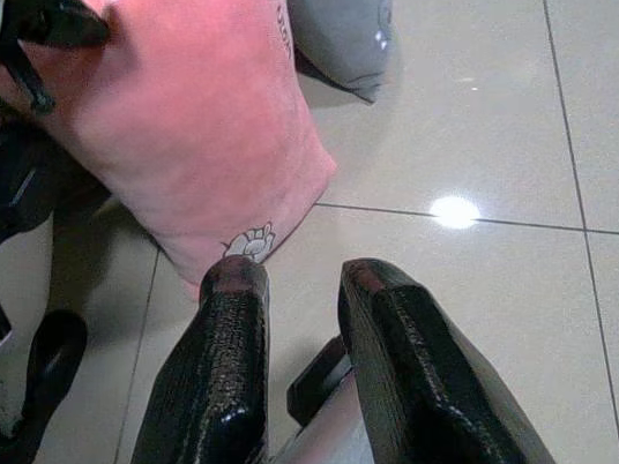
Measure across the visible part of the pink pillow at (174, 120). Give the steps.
Real size ≈ 23.0 cm
Edges: (69, 150), (298, 86)
Size in pixels = √((298 − 69)² + (150 − 86)²) = 238 px
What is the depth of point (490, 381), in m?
0.062
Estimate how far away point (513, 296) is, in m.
0.582
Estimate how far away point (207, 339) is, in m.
0.065
